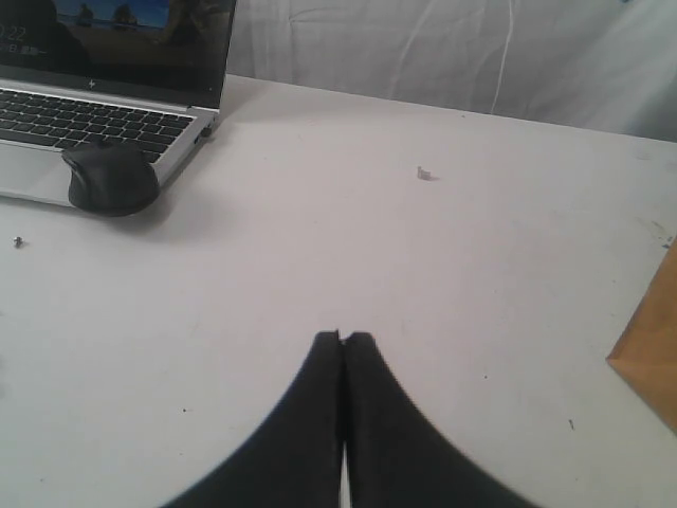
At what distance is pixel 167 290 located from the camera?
0.373 metres

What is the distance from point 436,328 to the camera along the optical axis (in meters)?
0.367

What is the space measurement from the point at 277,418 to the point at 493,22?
2.348 feet

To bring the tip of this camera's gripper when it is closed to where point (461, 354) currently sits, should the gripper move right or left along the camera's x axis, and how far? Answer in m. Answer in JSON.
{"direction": "right", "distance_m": 0.082}

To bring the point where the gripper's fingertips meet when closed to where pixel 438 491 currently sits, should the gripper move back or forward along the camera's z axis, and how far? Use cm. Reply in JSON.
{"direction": "back", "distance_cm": 5.8}

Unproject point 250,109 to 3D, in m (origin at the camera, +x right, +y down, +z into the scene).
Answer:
(-0.103, -0.144, 0.621)

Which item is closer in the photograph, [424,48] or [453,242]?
[453,242]

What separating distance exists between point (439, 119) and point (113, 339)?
0.459 meters

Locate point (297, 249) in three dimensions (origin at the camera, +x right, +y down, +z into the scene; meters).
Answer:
(-0.032, 0.015, 0.423)

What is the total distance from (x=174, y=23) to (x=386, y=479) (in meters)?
0.586

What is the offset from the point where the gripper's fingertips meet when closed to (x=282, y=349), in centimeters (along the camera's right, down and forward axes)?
(-3.7, 4.6, 21.9)

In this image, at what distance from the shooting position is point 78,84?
58.1 centimetres

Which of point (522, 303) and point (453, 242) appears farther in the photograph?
point (453, 242)

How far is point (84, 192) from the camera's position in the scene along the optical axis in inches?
16.30

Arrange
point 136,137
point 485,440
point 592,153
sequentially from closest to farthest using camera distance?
point 485,440
point 136,137
point 592,153

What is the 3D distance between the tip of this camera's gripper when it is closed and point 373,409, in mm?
37

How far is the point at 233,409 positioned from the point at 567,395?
0.682 ft

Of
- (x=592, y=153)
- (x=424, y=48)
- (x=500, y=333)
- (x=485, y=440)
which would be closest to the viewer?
(x=485, y=440)

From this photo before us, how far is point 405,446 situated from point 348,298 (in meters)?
0.309

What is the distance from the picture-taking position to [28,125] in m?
0.511

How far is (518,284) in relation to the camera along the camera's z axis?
414 mm

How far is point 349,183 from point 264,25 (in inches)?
15.14

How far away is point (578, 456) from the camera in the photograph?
0.298 metres

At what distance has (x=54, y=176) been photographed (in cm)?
45.2

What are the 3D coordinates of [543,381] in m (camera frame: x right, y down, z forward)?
(0.133, 0.098, 0.339)

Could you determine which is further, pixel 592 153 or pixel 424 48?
pixel 424 48

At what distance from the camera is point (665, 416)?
32.2cm
